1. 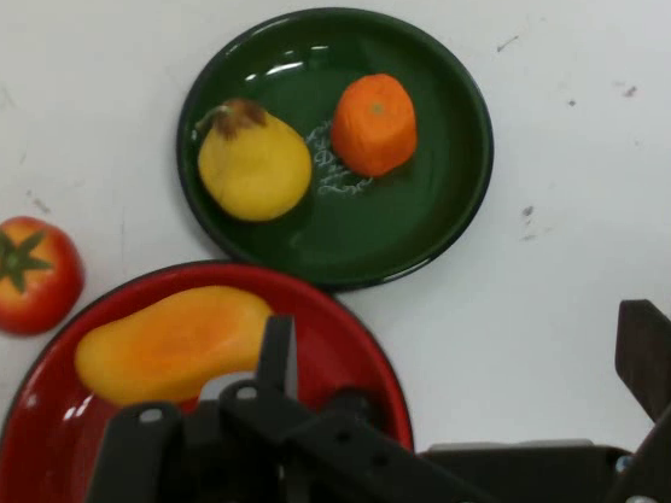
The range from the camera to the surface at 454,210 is 19.9 inches.
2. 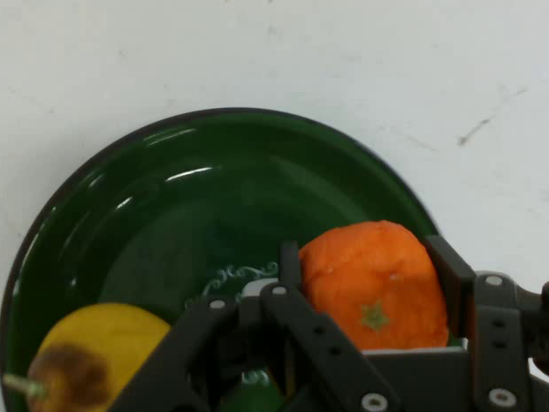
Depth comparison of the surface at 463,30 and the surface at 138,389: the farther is the surface at 463,30.
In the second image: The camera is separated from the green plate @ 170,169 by 11.6 inches.
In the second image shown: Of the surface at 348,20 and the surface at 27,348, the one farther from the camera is the surface at 348,20.
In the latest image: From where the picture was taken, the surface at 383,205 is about 11.0 inches away.
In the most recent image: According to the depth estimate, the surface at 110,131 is 12.1 inches from the camera.
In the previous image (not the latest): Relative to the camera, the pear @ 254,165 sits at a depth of 18.1 inches.
